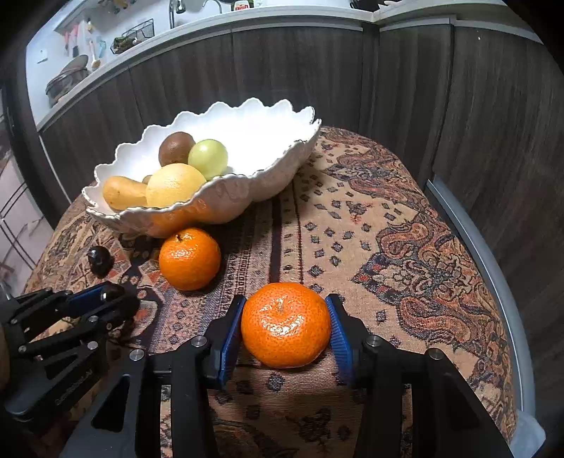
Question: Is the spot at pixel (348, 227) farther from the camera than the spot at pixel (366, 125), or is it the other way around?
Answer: the spot at pixel (366, 125)

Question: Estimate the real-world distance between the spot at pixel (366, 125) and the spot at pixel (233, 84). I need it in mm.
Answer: 461mm

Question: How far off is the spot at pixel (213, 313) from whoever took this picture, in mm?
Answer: 136mm

